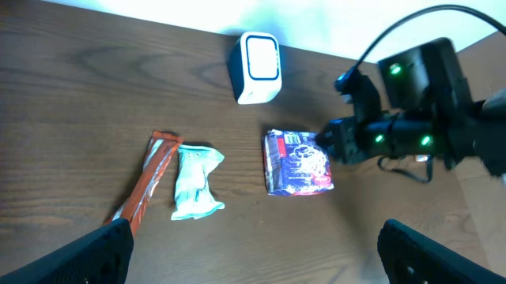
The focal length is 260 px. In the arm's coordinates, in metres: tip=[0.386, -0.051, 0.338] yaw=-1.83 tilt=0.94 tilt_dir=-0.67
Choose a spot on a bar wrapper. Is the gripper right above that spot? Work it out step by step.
Bar wrapper: at (296, 160)
Going straight down, the gripper lands at: (140, 239)
Gap right in the image ~ 0.238 m
Gap up in the image ~ 0.143 m
Image right, in the arm's axes = (cos(yaw), sin(yaw)) = (cos(-1.83), sin(-1.83)) = (-0.256, -0.967)
Image up, in the arm's axes = (-sin(yaw), cos(yaw)) = (0.967, -0.256)
Move = gap right * image right + gap up * image up = 0.238 * (-0.256, -0.967) + 0.143 * (0.967, -0.256) = (0.077, -0.267) m
New position = tip + move = (0.386, -0.051) + (0.077, -0.267) = (0.463, -0.318) m
Length of the move = sqrt(0.077**2 + (-0.267)**2) = 0.278 m
Lined up (within 0.02 m)? 0.278 >= 0.02, so no
